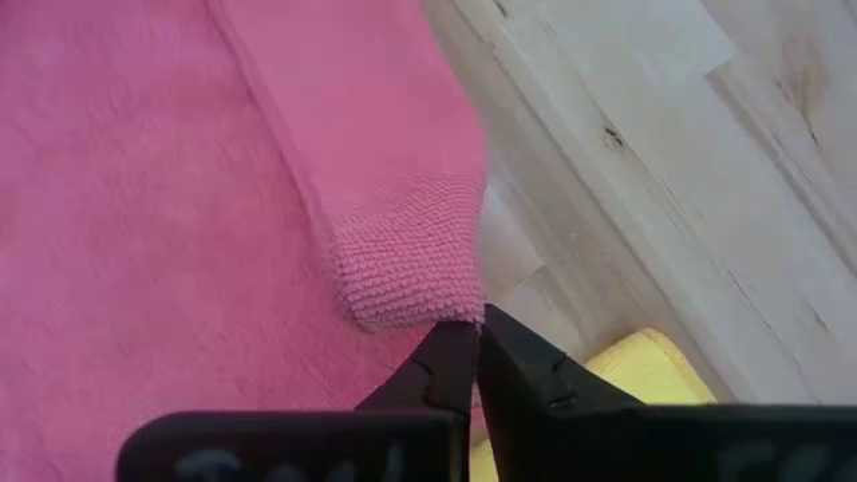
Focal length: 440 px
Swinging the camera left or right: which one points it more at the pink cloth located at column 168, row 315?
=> Left
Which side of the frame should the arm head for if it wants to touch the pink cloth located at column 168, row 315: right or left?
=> Left
